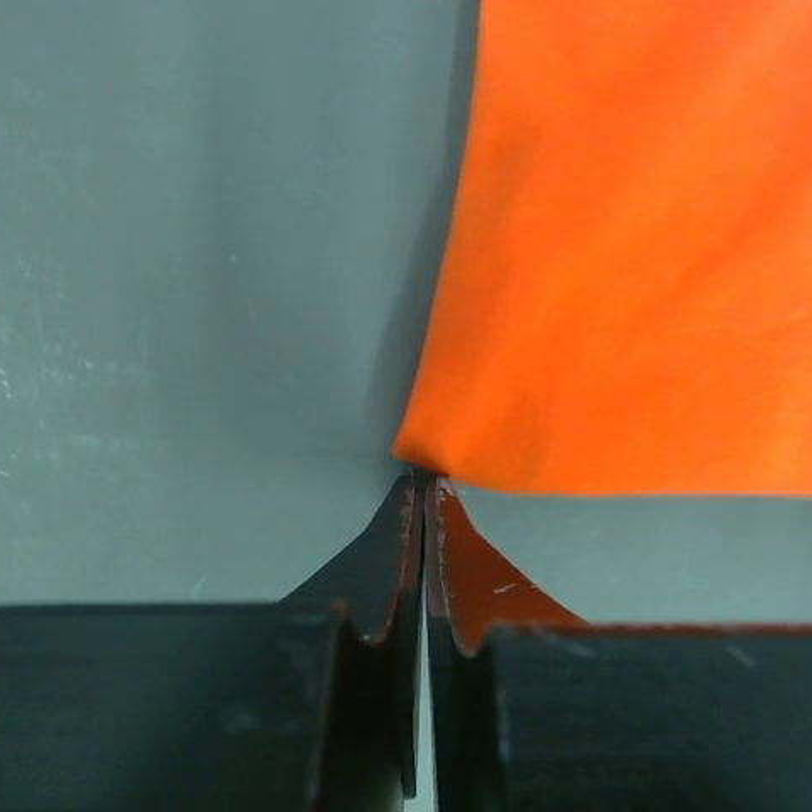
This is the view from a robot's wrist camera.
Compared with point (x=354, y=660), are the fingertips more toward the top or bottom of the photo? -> top
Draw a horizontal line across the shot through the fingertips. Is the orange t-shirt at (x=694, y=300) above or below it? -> above
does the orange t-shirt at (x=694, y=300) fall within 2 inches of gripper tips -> no
